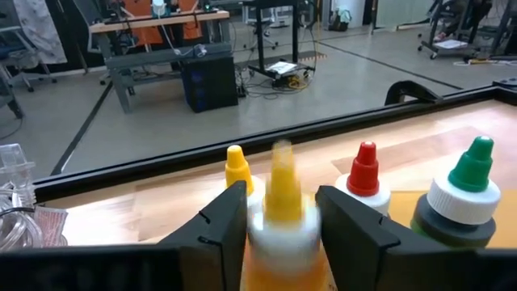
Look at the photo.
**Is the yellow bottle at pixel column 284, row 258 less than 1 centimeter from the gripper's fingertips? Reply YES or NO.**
NO.

